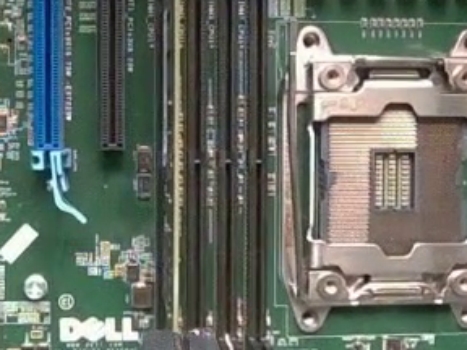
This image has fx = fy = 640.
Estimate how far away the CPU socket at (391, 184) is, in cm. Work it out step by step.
Real size ≈ 8.5 cm
Edges: (389, 57), (394, 305)
Size in the image = sqrt((394 - 389)^2 + (305 - 57)^2) = 248 px
Depth = focal length * real size / size in the image = 640 * 8.5 / 248 = 21.9 cm
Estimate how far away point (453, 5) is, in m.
0.22
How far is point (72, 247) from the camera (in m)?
0.22
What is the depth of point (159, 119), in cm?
21.6
